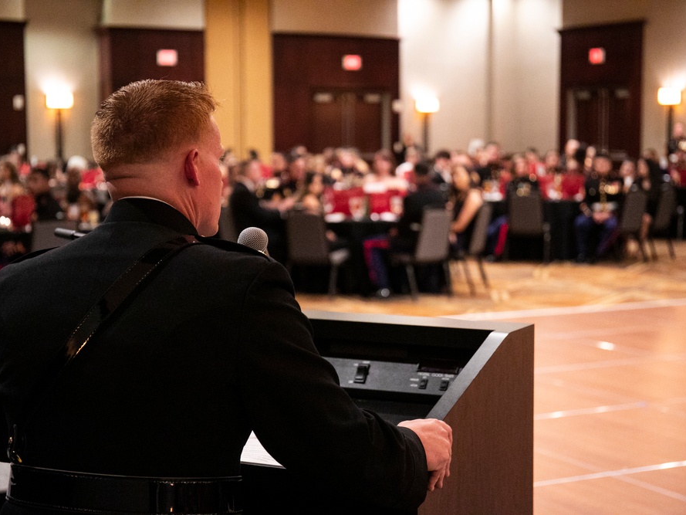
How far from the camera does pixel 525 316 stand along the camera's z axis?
7795mm

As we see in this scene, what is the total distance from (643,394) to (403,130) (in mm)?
13658

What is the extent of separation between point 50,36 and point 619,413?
14320 millimetres

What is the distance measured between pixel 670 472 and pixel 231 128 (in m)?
13.8

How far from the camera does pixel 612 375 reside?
558cm

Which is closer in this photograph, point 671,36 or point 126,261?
point 126,261

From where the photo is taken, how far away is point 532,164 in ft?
48.5

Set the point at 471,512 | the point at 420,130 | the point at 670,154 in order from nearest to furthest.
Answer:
1. the point at 471,512
2. the point at 670,154
3. the point at 420,130

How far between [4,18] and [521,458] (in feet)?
53.1

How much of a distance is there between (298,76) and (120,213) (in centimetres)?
1637

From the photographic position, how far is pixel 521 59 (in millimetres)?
19186

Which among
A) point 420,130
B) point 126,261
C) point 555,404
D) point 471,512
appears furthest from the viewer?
point 420,130

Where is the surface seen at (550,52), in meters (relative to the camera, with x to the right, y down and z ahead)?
(4.03, -3.97, 18.53)

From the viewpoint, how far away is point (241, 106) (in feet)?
55.5

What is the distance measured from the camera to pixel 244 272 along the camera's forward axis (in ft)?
4.02

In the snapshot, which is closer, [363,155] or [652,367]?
[652,367]

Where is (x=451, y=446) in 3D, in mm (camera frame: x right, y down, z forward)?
(171, 297, 1503)

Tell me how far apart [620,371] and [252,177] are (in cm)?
559

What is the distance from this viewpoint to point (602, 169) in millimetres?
12376

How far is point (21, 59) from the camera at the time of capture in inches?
647

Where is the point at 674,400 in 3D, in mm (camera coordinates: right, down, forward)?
(1741, 749, 5008)

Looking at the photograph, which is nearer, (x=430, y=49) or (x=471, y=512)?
(x=471, y=512)

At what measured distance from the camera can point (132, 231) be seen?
51.5 inches
